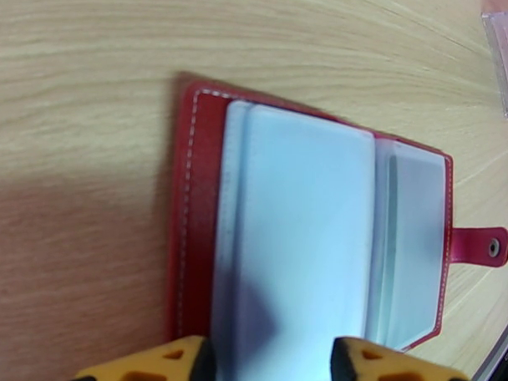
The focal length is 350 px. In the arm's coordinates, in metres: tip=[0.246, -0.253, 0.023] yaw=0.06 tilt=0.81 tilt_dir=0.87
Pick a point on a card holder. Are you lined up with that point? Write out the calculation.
Card holder: at (266, 281)
Where the gripper would land if lowered vertically: (257, 342)
Gap right in the picture ≈ 0.003 m
Gap up in the picture ≈ 0.019 m
Picture right, in the arm's axes = (cos(yaw), sin(yaw)) = (cos(0.06), sin(0.06)) = (0.998, 0.060)
Picture up, in the arm's axes = (-sin(yaw), cos(yaw)) = (-0.060, 0.998)
Move = gap right * picture right + gap up * picture up = 0.003 * (0.998, 0.060) + 0.019 * (-0.060, 0.998) = (0.002, 0.019) m
Goal = tip + move = (0.246, -0.253) + (0.002, 0.019) = (0.248, -0.234) m
Length of the move = sqrt(0.002^2 + 0.019^2) = 0.019 m
Lined up (within 0.02 m)? 0.019 < 0.02, so yes
